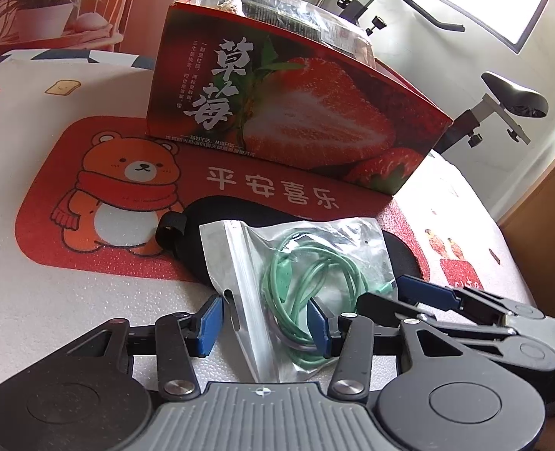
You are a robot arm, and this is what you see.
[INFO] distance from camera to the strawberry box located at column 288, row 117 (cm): 25.2
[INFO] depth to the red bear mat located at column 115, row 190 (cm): 19.3
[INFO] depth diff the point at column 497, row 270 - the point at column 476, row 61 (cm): -42.1
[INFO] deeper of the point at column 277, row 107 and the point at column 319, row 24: point at column 319, row 24
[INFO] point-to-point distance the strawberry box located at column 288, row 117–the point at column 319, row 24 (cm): 20.7
